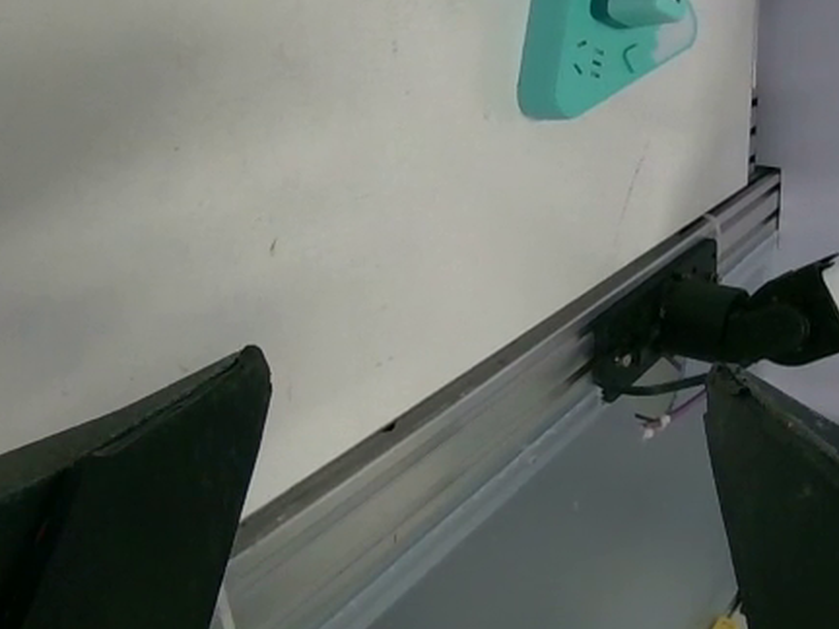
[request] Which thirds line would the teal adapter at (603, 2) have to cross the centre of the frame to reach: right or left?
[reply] left
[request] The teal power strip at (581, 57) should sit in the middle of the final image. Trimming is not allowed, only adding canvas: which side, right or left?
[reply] right
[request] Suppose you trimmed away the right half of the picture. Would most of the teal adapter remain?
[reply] no
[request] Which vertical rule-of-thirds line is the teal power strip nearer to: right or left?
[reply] right
